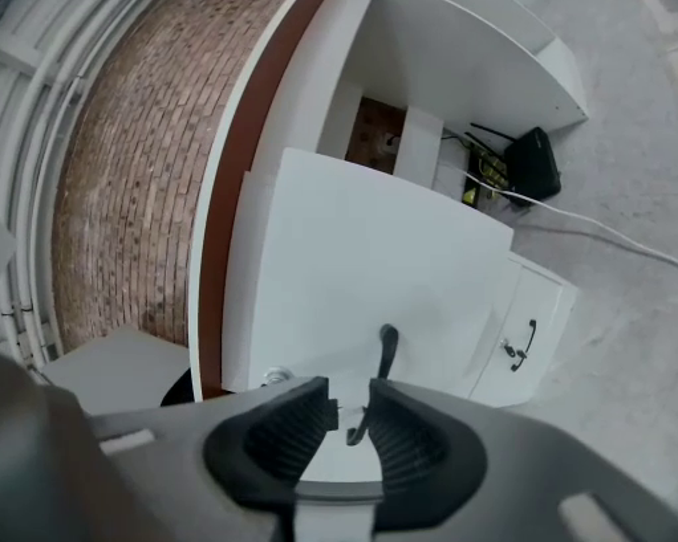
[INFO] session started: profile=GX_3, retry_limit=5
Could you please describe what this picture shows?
A wide-angle view shows a dark gripper in front of white furniture with dark handles, with a brick wall on one side and a grey floor on the other.
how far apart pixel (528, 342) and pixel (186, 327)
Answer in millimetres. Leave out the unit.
1241
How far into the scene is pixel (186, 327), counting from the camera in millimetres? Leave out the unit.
809
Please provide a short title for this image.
Gripper above white furniture
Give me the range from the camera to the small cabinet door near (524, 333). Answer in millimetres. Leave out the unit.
308
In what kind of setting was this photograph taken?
It was taken indoors, in a room with a brick wall and a grey floor.
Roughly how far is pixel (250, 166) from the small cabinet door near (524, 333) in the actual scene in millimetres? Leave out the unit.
563
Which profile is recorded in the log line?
GX_3
